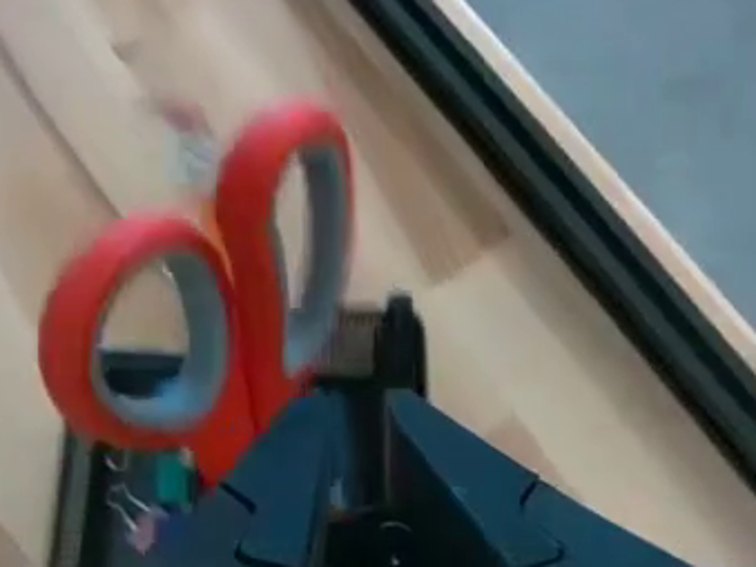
Teleop here, how wide is the scissors so I can set the jaws, in metres? approx. 0.069 metres
For this image, determine the depth of the scissors. [metres] approx. 0.134 metres
